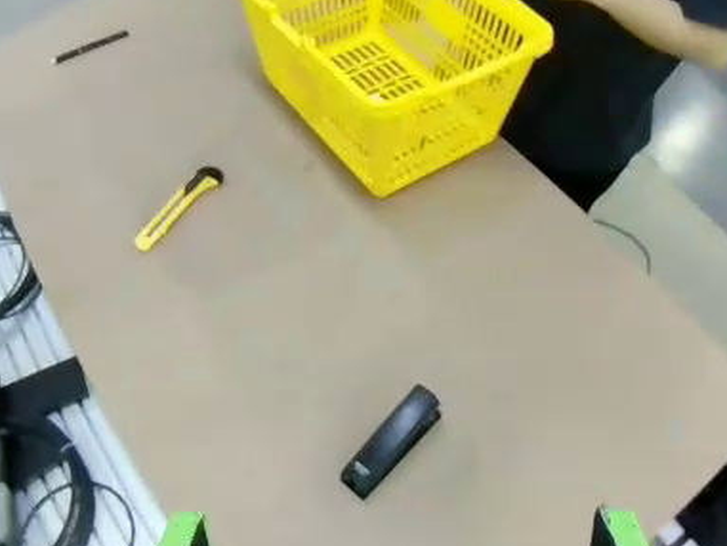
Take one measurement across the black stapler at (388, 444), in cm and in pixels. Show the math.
Actual size ~ 11.8 cm
Opposite edges: (348, 488), (434, 396)
Apparent size = sqrt((434 - 348)**2 + (488 - 396)**2) = 126 px
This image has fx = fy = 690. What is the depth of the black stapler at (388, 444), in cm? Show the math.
Distance from the camera = focal length * actual size / apparent size = 690 * 11.8 / 126 = 64.6 cm
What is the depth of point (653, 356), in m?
0.742
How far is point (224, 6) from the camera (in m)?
1.028
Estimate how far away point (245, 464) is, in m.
0.661
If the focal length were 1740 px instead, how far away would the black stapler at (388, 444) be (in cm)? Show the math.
Distance from the camera = focal length * actual size / apparent size = 1740 * 11.8 / 126 = 163.0 cm
